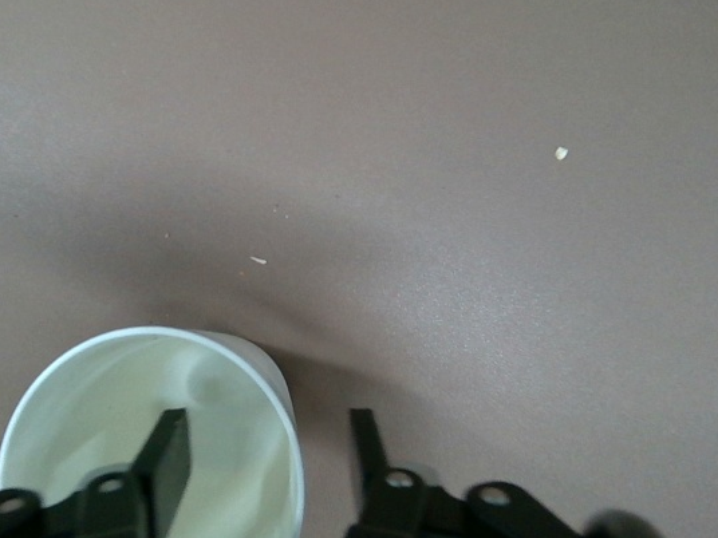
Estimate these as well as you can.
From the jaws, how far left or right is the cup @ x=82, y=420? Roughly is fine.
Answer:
0.06 meters to the left.
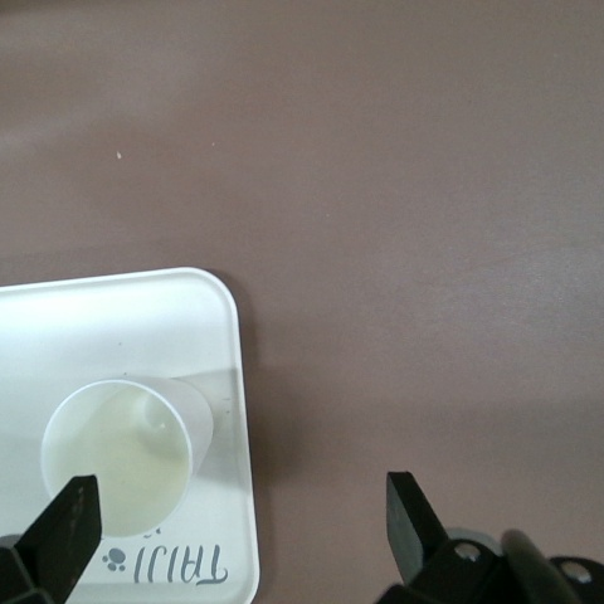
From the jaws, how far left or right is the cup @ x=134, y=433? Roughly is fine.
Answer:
0.08 meters to the left.
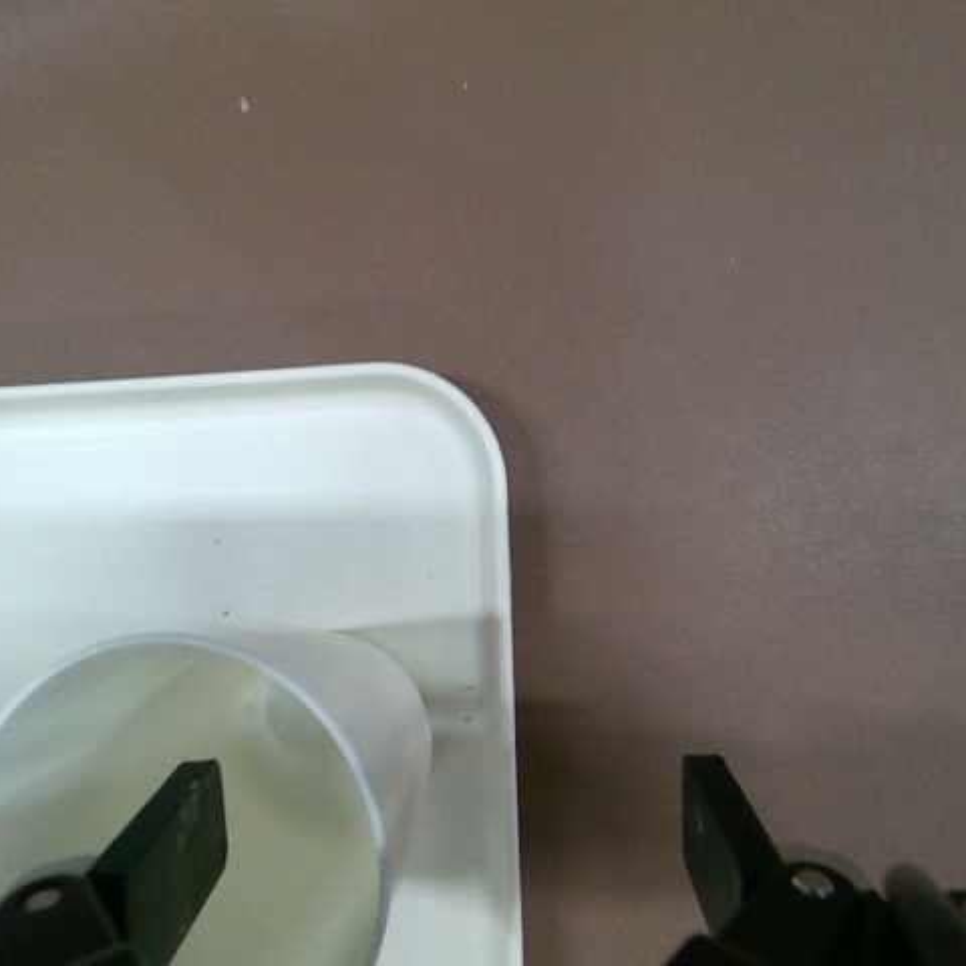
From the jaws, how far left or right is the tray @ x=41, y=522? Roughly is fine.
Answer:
0.12 meters to the left.
